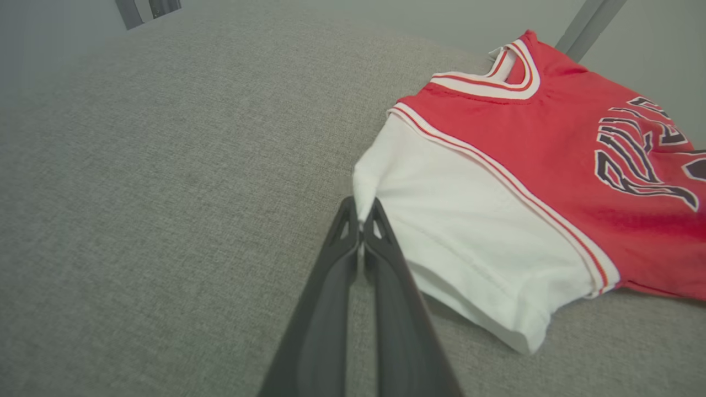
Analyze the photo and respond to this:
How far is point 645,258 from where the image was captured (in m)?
0.152

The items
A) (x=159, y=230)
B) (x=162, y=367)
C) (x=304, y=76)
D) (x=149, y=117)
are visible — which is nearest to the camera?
(x=162, y=367)

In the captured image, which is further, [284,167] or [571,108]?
[571,108]

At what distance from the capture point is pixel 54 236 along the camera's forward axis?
0.390ft

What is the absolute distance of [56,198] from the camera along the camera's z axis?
129mm

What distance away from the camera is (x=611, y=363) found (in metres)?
0.124

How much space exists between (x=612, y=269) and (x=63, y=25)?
0.872m

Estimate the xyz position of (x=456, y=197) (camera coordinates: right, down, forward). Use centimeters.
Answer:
(6.0, 0.4, 15.7)

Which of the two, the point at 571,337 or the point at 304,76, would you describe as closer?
the point at 571,337

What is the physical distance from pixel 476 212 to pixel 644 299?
0.111 meters

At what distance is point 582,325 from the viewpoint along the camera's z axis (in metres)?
0.133

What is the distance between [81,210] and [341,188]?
13.2cm

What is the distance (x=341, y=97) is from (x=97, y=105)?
165 millimetres

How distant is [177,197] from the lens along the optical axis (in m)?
0.139

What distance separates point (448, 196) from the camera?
156 millimetres

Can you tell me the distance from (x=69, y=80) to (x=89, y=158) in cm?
8.9

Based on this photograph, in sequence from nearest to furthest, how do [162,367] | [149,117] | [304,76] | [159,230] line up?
[162,367] < [159,230] < [149,117] < [304,76]

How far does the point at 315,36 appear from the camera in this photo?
0.271 m

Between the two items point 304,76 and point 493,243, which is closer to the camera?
point 493,243

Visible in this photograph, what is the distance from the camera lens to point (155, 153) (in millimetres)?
152

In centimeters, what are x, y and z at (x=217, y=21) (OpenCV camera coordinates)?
(-13.6, -16.9, 26.3)

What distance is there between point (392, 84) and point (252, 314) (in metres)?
0.203

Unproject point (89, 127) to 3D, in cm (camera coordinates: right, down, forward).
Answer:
(-16.2, -3.9, 15.8)
